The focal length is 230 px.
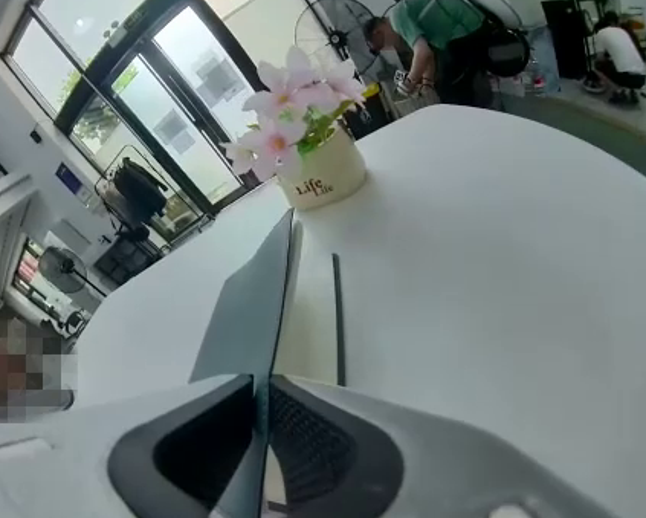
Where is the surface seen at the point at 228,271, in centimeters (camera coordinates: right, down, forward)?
(-13.6, 1.8, 31.3)

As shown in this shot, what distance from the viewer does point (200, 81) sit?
2.04 metres

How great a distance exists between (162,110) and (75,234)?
250.5 centimetres

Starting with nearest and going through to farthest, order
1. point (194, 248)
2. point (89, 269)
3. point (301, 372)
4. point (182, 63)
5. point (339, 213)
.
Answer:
point (301, 372) < point (339, 213) < point (194, 248) < point (182, 63) < point (89, 269)

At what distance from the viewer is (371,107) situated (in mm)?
1790

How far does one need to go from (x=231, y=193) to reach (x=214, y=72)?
61.72 inches

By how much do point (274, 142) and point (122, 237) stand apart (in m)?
3.60

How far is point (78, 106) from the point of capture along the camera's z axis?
1.59m

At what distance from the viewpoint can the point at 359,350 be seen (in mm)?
155

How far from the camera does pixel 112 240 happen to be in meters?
2.57

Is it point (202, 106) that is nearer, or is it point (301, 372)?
point (301, 372)

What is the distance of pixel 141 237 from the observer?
101.60 inches

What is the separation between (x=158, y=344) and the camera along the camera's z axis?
0.27m

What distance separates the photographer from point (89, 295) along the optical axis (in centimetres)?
265.8

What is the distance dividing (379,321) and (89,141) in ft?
13.18

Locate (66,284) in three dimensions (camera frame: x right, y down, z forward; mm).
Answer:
(-3636, 384, 2028)

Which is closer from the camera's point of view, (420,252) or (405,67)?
(420,252)

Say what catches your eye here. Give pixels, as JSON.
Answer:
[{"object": "thin grey cover", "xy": [252, 304]}]
